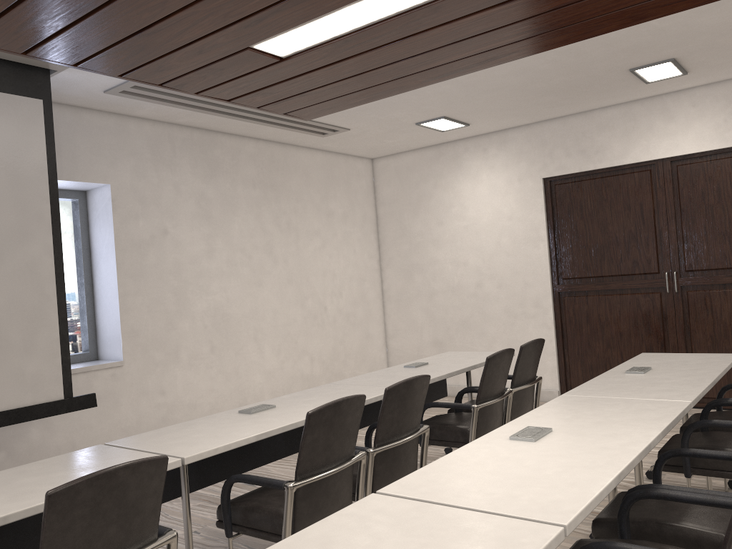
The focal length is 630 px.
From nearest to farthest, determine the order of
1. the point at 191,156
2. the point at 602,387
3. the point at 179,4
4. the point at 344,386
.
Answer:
1. the point at 179,4
2. the point at 602,387
3. the point at 344,386
4. the point at 191,156

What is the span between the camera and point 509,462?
6.78 feet

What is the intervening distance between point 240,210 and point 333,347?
1.93 meters

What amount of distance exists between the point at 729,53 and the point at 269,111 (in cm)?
359

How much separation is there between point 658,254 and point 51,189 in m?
5.19

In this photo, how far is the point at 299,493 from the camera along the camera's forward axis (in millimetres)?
2521

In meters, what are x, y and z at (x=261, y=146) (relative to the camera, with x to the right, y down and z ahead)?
(-1.06, -1.30, 6.44)

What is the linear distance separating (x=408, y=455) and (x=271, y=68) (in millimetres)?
1998

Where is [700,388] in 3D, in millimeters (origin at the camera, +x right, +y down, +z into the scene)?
(1577, 536, 2985)

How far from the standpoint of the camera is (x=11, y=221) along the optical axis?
3865mm

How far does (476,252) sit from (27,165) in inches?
182

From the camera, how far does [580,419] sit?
8.39 feet

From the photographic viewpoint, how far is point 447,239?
24.0ft

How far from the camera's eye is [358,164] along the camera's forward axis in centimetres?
771

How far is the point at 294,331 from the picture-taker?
6.65 m

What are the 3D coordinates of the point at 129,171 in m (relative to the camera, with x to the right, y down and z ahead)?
(-1.96, -0.85, 5.24)

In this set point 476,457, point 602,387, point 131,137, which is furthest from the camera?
point 131,137

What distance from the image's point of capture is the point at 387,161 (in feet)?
25.6

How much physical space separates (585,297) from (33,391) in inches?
197

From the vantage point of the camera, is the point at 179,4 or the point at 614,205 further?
the point at 614,205

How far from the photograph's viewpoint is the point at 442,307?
7.41 m

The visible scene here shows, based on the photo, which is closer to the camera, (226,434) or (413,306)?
(226,434)

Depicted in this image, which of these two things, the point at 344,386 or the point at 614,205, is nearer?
the point at 344,386
